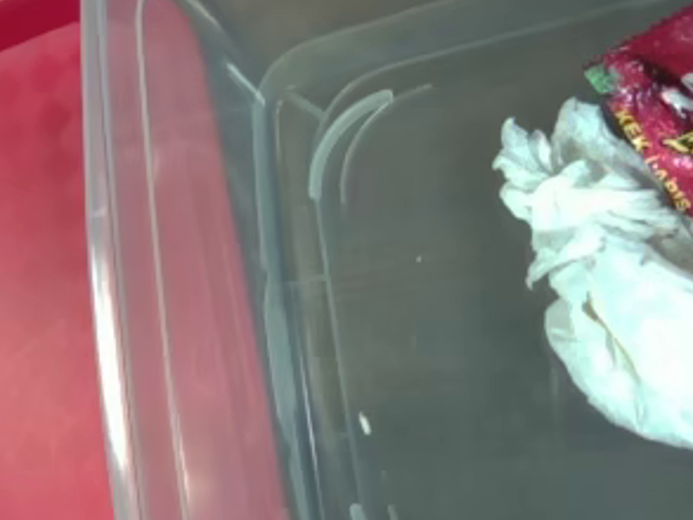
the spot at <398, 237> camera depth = 23.1 centimeters
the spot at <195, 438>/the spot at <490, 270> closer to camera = the spot at <195, 438>
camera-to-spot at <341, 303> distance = 23.2 centimeters
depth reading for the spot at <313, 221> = 23.6 centimeters
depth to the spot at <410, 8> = 22.5 centimeters
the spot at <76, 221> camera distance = 25.1 centimeters
